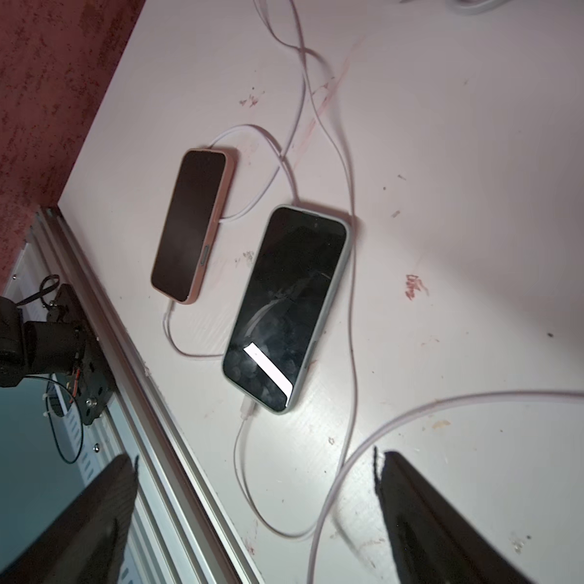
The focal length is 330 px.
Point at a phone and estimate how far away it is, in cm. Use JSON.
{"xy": [302, 256], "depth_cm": 26.0}
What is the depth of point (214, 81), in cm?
37.2
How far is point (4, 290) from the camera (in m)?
0.663
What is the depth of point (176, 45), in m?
0.426
